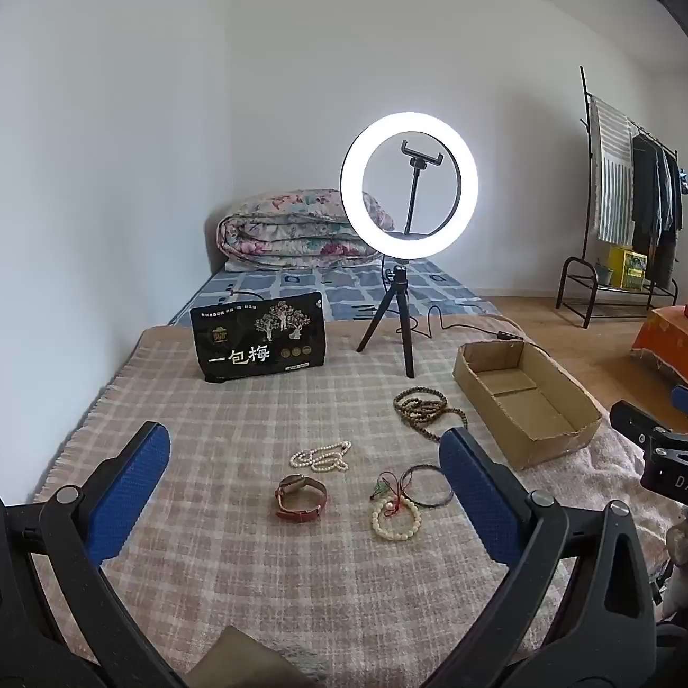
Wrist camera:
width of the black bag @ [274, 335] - 0.138 meters.
